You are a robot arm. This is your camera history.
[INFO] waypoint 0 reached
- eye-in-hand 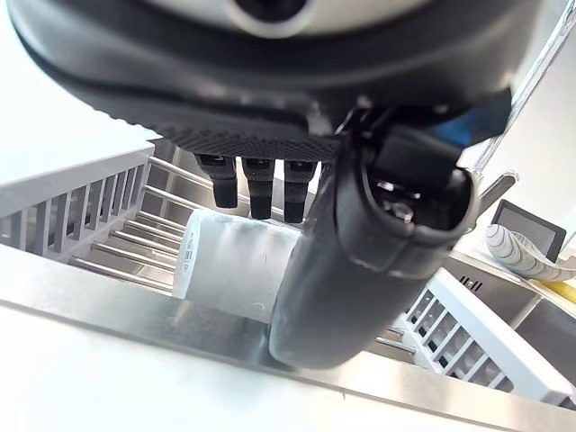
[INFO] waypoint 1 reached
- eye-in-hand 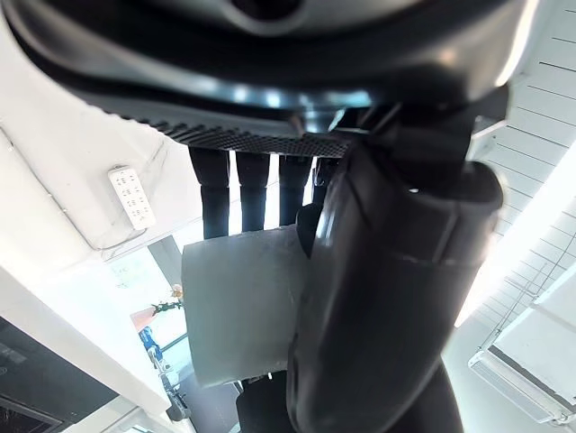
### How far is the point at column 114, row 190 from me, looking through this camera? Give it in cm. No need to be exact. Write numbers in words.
Eighty-three centimetres.

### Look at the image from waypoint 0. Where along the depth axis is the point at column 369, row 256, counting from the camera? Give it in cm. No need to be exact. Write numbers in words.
Six centimetres.

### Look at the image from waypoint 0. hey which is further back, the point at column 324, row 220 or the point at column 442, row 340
The point at column 442, row 340.

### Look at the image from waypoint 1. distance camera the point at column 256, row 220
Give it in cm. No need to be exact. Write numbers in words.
Fifteen centimetres.

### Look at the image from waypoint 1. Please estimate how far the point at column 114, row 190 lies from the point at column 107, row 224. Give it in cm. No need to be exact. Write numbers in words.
Twelve centimetres.

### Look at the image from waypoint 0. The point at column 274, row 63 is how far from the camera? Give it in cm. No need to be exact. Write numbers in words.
Four centimetres.

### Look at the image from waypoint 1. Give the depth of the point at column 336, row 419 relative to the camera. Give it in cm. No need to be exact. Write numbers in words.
Seven centimetres.

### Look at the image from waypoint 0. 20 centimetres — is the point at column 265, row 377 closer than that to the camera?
Yes.

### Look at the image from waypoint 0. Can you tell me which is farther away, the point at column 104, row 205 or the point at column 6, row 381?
The point at column 104, row 205.

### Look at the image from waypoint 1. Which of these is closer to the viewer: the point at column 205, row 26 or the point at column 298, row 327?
The point at column 205, row 26.

